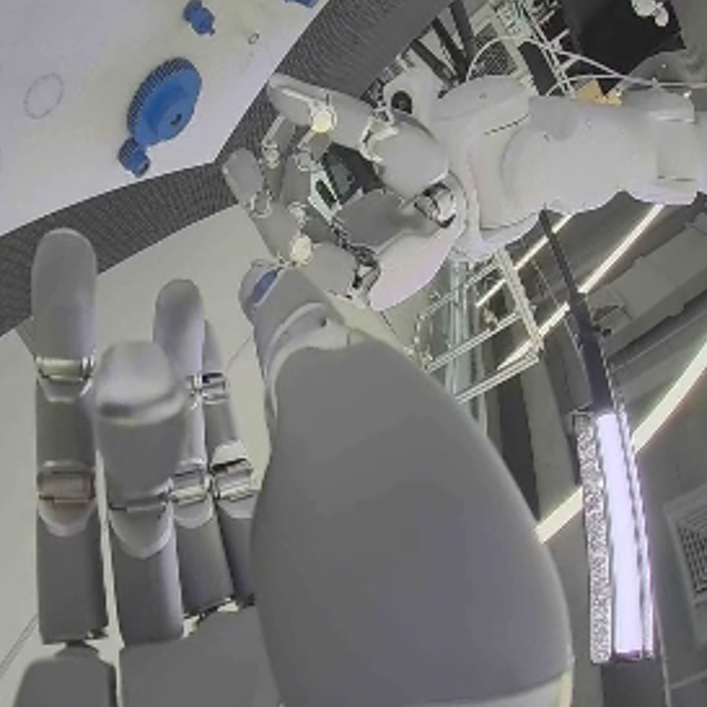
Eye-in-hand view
**Please compute the straight-line distance between the spot at (309, 76) and the spot at (11, 545).
A. 0.614 meters
B. 1.326 meters**
B

**In terms of distance to the camera, which is greater: the spot at (11, 545) or the spot at (239, 22)?
A. the spot at (239, 22)
B. the spot at (11, 545)**
B

**the spot at (164, 211) vs the spot at (177, 91), which is further away
A. the spot at (164, 211)
B. the spot at (177, 91)**
A

**between the spot at (110, 68) and the spot at (602, 420) which is further from camera
A. the spot at (602, 420)
B. the spot at (110, 68)**
A

**So how far is the spot at (164, 211) from the spot at (239, 22)?
A. 0.240 meters
B. 0.142 meters
C. 0.084 meters
D. 0.050 meters**
A

**Estimate how far from the lens the spot at (309, 76) is.
A. 0.417 meters
B. 0.093 meters
C. 0.197 meters**
A

**Work out how far the spot at (110, 68) is from the spot at (602, 420).
A. 0.807 meters
B. 0.544 meters
C. 1.198 meters
D. 1.778 meters**
A

